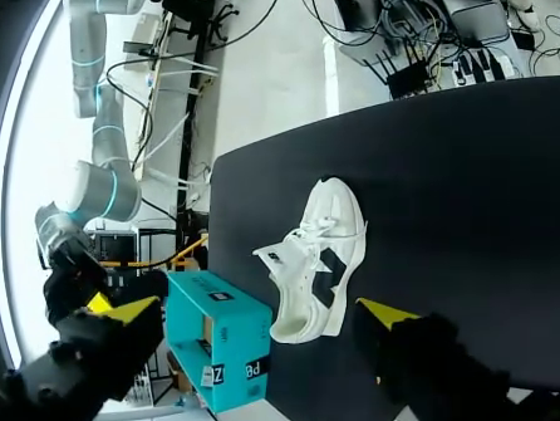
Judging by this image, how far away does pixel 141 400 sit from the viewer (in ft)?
7.884

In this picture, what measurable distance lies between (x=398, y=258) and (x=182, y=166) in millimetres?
3483

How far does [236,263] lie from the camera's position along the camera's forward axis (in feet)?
2.429

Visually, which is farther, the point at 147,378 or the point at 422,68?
the point at 147,378

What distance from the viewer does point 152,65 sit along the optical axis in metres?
2.707

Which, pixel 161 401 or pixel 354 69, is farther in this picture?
pixel 161 401

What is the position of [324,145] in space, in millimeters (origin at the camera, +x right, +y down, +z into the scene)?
(87, -126, 497)

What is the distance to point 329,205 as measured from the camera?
0.410 meters

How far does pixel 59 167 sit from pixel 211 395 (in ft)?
10.199

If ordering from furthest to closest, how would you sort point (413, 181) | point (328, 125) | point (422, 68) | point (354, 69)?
point (354, 69) → point (422, 68) → point (328, 125) → point (413, 181)

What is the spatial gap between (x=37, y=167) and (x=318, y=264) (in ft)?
11.115

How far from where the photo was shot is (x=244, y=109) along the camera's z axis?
229.9 centimetres

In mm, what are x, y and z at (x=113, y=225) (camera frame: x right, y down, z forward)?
(-1967, 186, 2693)

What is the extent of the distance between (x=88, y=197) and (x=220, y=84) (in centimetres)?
279.0

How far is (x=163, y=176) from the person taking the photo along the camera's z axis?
2.779 meters

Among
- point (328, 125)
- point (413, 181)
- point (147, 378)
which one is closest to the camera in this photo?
point (413, 181)

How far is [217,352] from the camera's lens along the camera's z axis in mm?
503

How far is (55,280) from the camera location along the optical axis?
0.870 feet

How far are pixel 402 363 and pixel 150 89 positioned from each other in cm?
338.9

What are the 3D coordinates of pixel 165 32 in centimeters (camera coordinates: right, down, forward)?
(-134.9, -218.2, 245.2)

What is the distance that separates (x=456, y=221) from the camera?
0.298 metres

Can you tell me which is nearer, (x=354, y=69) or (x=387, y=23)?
(x=387, y=23)

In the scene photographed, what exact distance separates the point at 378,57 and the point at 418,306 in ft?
3.414
